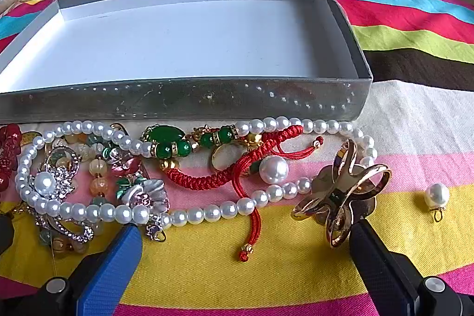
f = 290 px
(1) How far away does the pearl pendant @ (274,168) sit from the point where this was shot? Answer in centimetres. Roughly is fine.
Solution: Roughly 13 cm.
